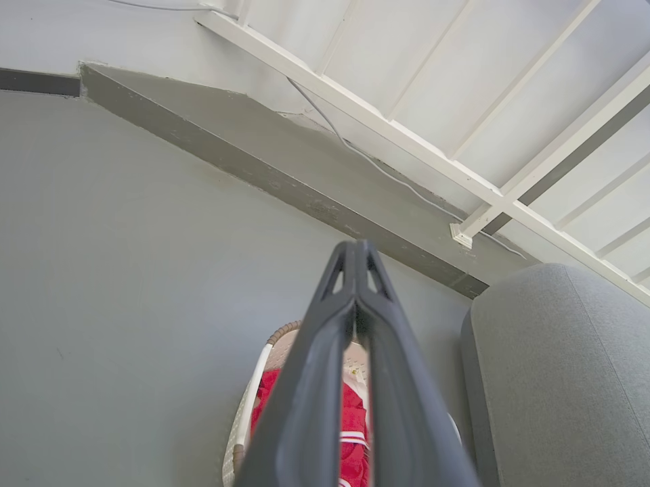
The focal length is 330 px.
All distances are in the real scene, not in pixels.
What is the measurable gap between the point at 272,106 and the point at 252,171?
0.282 m

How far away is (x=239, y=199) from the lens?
73.0 cm

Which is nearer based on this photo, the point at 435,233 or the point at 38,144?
the point at 38,144

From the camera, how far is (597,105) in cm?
68.1

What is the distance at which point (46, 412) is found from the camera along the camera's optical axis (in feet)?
1.254

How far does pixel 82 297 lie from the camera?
0.472 m

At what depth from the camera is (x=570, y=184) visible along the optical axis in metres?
0.979

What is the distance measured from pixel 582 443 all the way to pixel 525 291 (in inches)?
10.38

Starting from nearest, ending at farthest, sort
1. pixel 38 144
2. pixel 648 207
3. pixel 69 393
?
pixel 69 393 → pixel 38 144 → pixel 648 207

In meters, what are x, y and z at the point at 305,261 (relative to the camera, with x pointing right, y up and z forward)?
(-0.040, -0.037, 0.713)

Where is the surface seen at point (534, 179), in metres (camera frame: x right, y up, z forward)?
(0.528, 0.161, 0.797)

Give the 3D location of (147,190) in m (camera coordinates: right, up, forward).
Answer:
(-0.333, 0.100, 0.633)

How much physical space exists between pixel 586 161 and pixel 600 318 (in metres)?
0.663

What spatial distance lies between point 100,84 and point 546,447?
99.7 cm

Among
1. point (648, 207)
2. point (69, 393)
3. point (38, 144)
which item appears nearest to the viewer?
point (69, 393)

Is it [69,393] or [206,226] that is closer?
[69,393]

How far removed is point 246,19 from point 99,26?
27.5 cm

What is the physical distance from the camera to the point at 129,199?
1.976ft

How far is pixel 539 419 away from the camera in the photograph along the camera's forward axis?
46.5 centimetres

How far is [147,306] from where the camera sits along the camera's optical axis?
509 mm

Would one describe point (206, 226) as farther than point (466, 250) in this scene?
No

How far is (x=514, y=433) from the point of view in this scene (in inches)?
19.22

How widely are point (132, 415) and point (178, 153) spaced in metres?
0.516
